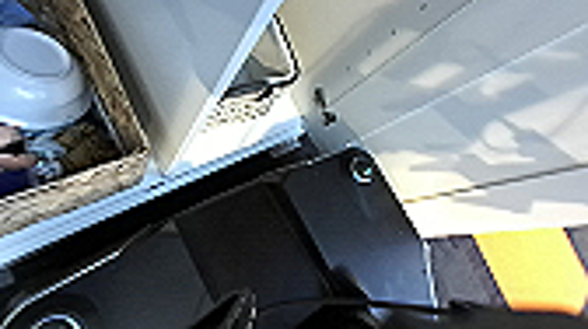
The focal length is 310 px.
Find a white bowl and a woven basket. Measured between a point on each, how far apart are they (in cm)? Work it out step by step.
White bowl: pixel (47, 96), depth ~ 50.0 cm
Woven basket: pixel (61, 194), depth ~ 43.2 cm
Gap across the image ~ 16.9 cm
Depth gap = 50.0 - 43.2 = 6.8 cm
Straight-line distance = sqrt(gap across the image**2 + depth gap**2) = sqrt(16.9**2 + 6.8**2) = 18.2 cm
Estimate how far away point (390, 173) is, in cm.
74.0
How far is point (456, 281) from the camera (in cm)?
111.8
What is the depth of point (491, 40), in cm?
46.3
